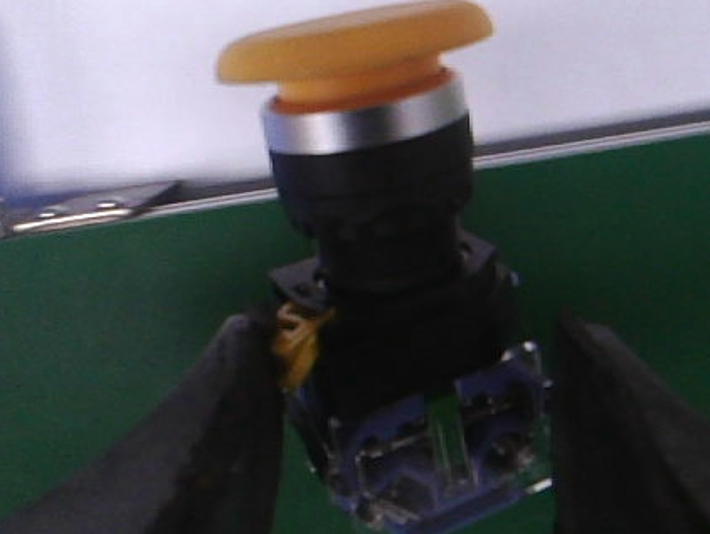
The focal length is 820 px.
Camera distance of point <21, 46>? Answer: 0.278 metres.
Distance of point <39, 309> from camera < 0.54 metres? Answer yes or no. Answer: Yes.
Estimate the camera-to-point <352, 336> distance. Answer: 0.121 metres.
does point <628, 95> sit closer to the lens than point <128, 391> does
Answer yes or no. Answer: No.
